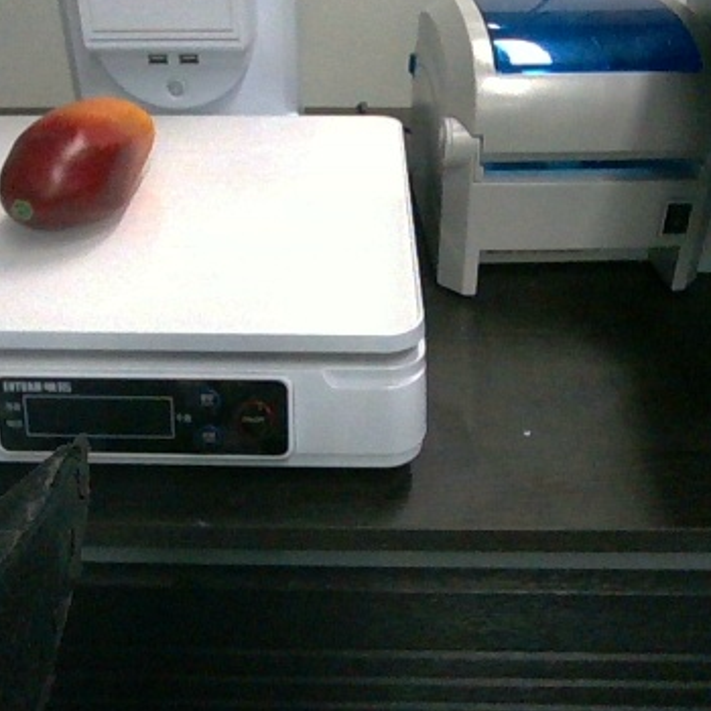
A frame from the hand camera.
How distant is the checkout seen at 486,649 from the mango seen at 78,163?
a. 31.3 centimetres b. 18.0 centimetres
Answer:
a
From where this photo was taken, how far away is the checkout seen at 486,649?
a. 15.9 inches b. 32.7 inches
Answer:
a
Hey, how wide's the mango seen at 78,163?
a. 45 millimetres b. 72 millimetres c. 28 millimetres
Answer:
b
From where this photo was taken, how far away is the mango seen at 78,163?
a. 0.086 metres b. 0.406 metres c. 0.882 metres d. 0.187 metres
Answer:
b
